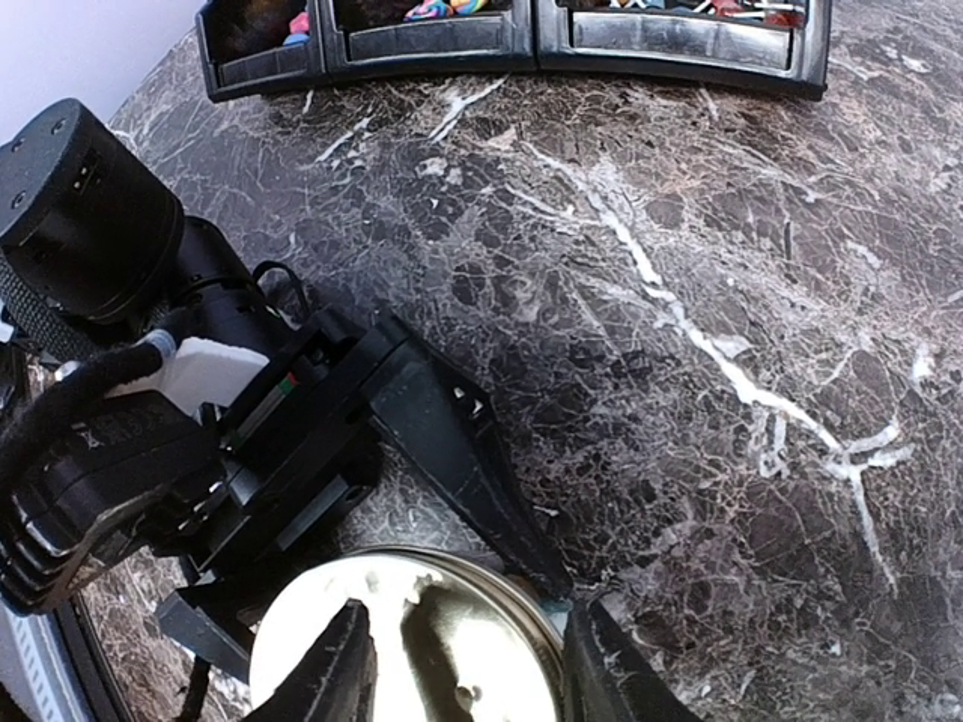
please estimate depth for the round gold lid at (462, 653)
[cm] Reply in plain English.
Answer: Roughly 9.6 centimetres from the viewpoint.
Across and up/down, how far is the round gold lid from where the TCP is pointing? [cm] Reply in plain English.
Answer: About 0.1 centimetres to the left and 0.9 centimetres down.
